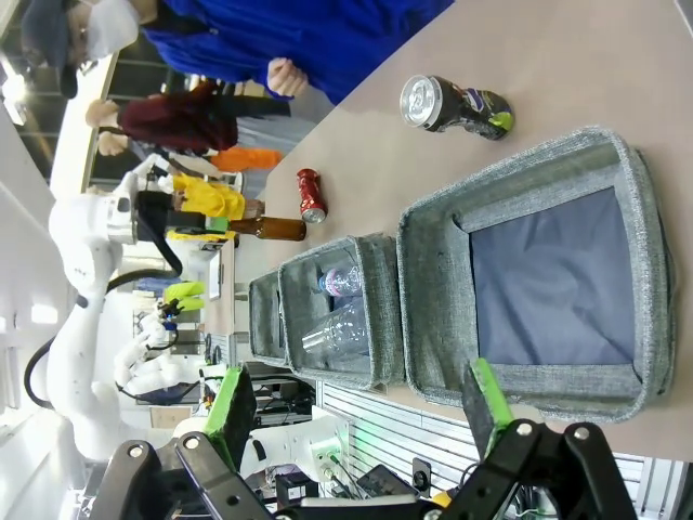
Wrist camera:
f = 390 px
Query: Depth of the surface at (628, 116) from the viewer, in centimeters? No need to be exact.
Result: 28cm
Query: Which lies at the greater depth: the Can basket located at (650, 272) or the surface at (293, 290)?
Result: the surface at (293, 290)
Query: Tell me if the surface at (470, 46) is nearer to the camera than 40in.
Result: yes
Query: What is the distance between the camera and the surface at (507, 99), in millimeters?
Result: 412mm
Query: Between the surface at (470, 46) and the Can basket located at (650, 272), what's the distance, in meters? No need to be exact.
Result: 0.40m
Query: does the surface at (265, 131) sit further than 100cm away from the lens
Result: yes
